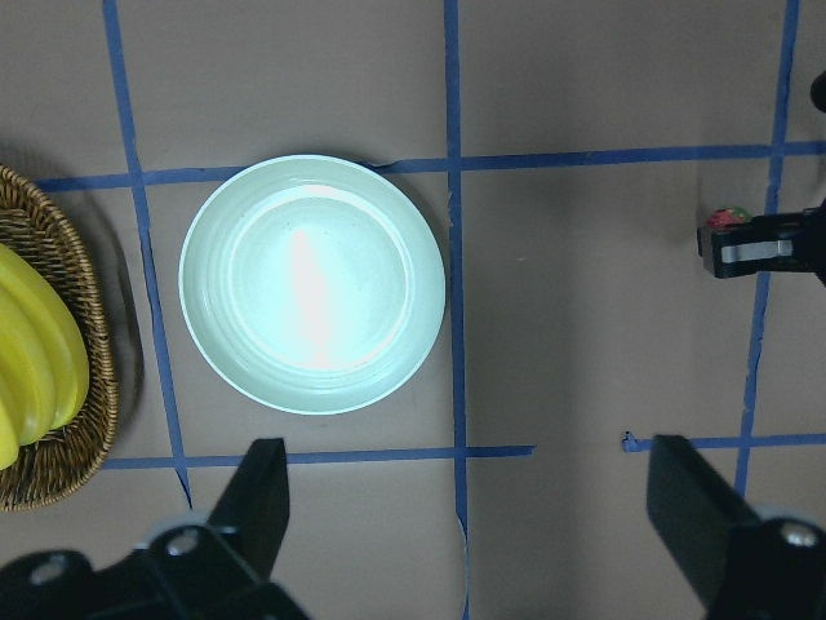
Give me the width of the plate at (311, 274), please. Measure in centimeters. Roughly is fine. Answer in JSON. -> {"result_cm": 20}
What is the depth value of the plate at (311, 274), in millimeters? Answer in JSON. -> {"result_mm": 463}
